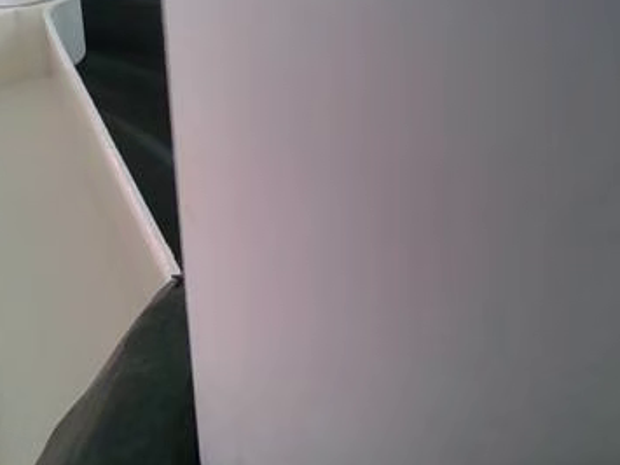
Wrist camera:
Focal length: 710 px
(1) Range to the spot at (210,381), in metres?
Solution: 0.057 metres, roughly.
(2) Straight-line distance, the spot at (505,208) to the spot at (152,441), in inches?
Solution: About 1.4 inches.
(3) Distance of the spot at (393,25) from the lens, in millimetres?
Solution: About 46 millimetres from the camera.
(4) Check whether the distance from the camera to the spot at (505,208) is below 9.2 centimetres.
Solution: yes
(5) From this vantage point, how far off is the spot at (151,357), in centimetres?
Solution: About 6.8 centimetres.
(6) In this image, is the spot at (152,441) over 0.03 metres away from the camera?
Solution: yes
